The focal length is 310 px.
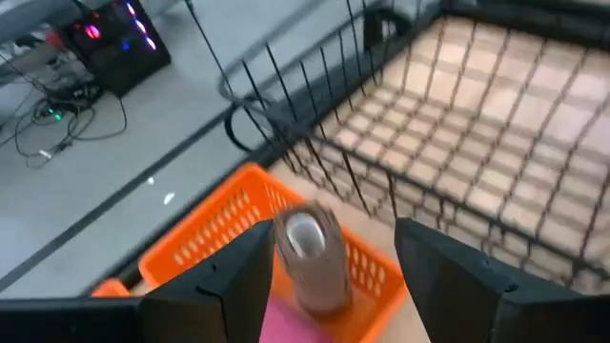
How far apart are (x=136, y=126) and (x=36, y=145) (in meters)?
0.672

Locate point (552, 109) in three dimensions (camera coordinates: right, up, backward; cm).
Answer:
(24.6, 6.6, -30.7)

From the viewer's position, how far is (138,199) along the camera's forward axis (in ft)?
4.810

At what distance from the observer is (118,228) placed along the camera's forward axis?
138.5cm

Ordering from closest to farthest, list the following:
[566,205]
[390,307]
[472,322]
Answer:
1. [472,322]
2. [390,307]
3. [566,205]

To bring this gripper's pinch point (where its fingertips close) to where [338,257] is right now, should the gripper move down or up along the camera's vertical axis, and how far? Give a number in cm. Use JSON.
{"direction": "down", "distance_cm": 2.7}

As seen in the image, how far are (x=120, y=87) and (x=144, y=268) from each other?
7.373 feet

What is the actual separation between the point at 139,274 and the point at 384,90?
32.0 cm

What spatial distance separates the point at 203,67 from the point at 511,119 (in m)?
2.104

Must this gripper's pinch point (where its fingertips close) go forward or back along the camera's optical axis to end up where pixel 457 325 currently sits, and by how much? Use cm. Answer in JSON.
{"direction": "back", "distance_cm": 3.9}

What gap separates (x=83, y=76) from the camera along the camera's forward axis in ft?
6.791

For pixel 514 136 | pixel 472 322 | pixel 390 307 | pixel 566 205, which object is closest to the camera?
pixel 472 322

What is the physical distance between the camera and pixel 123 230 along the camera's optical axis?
4.504 feet

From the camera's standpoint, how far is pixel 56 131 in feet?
6.329

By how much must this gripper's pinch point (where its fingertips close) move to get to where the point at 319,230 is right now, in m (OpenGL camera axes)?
(-0.004, -0.010, -0.054)

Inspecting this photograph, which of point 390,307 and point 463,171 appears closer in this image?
point 390,307

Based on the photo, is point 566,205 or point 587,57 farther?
point 587,57

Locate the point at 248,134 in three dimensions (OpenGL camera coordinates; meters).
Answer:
(-0.299, 0.201, -1.562)

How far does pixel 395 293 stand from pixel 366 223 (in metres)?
0.083

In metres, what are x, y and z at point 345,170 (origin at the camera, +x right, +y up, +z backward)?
(0.037, 0.004, -0.302)

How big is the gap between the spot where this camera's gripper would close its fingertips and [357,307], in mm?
140

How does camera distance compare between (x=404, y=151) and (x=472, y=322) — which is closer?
(x=472, y=322)

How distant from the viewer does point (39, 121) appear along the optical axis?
203.4 cm

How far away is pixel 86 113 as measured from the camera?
1.993 m

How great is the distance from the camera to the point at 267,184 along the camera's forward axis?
0.256m

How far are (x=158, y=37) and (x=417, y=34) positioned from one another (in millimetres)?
2199

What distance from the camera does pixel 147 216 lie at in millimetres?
1392
